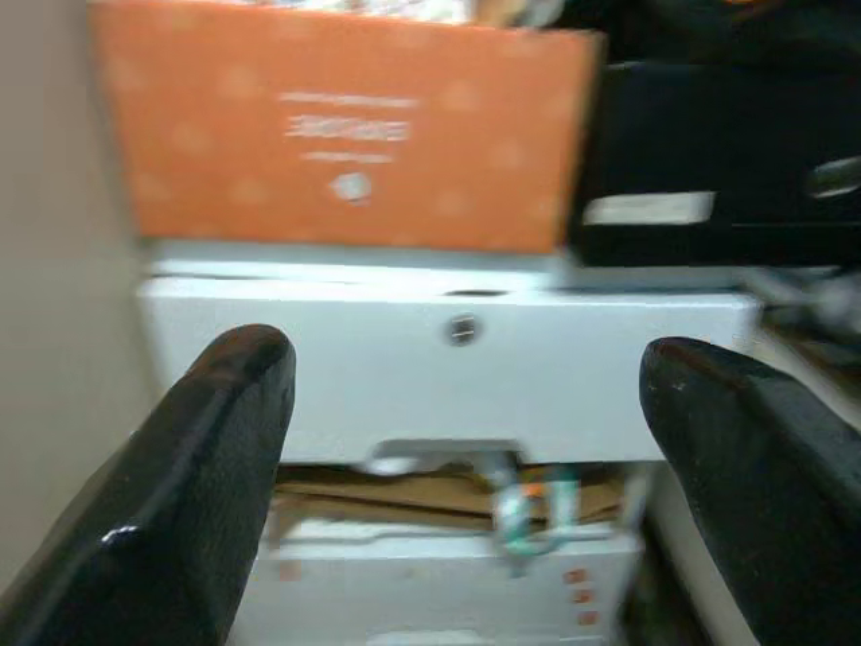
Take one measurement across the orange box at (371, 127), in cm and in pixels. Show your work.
Physical span ~ 27.3 cm
Edges: (114, 116), (583, 136)
Apparent span = sqrt((583 - 114)**2 + (136 - 116)**2) = 469 px
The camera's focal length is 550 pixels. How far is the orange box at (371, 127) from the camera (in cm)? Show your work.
Distance = focal length * physical span / apparent span = 550 * 27.3 / 469 = 32.0 cm
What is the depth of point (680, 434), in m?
0.088
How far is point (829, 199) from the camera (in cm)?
34.2
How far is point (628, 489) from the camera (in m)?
0.524
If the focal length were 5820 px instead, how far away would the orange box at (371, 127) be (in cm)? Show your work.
Distance = focal length * physical span / apparent span = 5820 * 27.3 / 469 = 338.8 cm
